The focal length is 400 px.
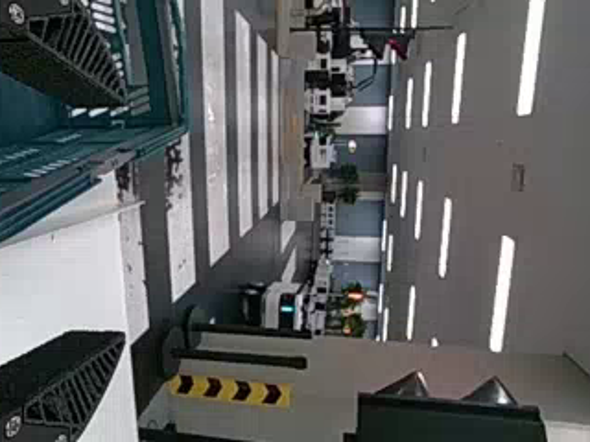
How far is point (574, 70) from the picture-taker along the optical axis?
297.0 cm

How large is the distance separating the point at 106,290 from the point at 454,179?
602.6cm

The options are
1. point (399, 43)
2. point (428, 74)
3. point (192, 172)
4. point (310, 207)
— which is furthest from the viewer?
point (428, 74)

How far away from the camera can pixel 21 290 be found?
41.3 centimetres

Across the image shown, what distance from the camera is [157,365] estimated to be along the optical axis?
93.66 inches

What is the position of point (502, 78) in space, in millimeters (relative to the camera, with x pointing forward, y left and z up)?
(4286, -2177, 1508)

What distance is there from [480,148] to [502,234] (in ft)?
4.23

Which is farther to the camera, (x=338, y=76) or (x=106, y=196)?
(x=338, y=76)

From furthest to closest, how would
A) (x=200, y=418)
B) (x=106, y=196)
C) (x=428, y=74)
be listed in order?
(x=428, y=74), (x=200, y=418), (x=106, y=196)

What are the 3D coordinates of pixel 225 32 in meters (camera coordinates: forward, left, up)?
(3.433, 0.604, 1.648)

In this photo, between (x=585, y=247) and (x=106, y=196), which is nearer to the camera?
(x=106, y=196)

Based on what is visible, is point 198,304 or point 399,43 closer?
point 198,304

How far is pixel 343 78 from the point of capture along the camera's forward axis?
925.2 cm

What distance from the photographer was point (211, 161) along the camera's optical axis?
10.483ft

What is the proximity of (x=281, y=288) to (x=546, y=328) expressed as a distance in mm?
2442

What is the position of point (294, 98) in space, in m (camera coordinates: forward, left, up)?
(7.091, 0.024, 2.179)

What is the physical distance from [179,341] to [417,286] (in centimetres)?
656.3

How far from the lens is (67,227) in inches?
17.81

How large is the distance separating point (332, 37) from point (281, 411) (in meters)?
8.43

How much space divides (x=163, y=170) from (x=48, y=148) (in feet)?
6.84

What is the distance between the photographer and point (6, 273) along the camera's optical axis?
39.5cm

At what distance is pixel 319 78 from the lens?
8694mm

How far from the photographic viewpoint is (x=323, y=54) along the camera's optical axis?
8.48 meters
